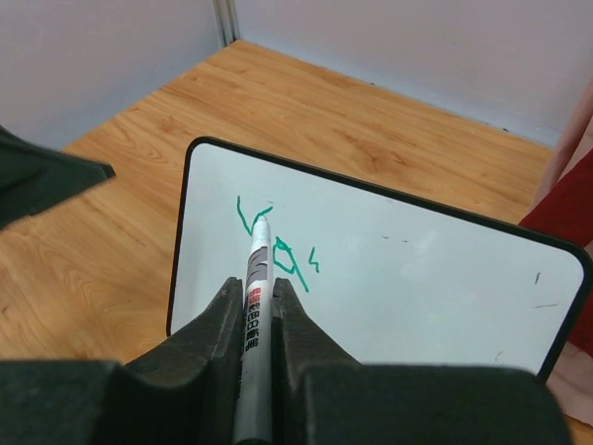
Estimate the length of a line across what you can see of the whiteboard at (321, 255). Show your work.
True size ~ 29.8 cm
Opposite edges: (177, 234), (585, 295)
Apparent size = sqrt((585 - 177)**2 + (295 - 234)**2) = 413 px
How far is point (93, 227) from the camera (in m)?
0.564
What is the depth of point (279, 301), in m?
0.118
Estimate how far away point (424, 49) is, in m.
0.637
